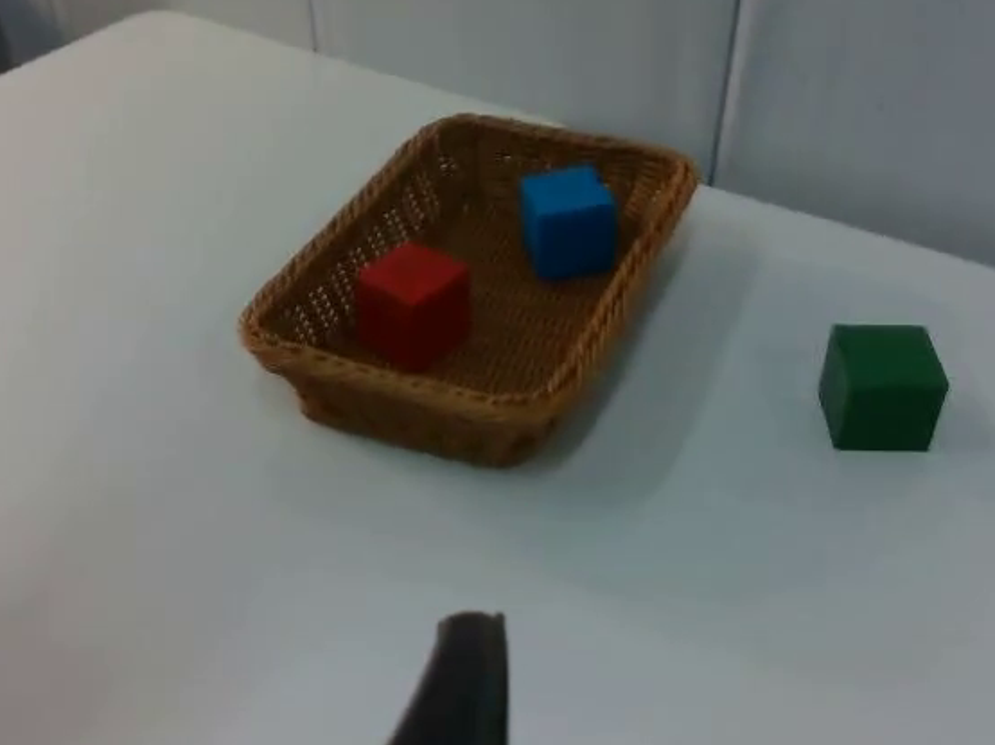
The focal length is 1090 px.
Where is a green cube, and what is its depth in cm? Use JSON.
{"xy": [882, 386], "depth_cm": 56.0}
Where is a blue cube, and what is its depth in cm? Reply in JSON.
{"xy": [570, 221], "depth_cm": 67.8}
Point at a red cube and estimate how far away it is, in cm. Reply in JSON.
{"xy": [413, 304], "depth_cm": 60.6}
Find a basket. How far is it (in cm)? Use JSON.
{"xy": [419, 419], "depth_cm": 57.2}
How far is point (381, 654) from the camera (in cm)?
50.3
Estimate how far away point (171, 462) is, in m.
0.605
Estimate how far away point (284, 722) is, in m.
0.478
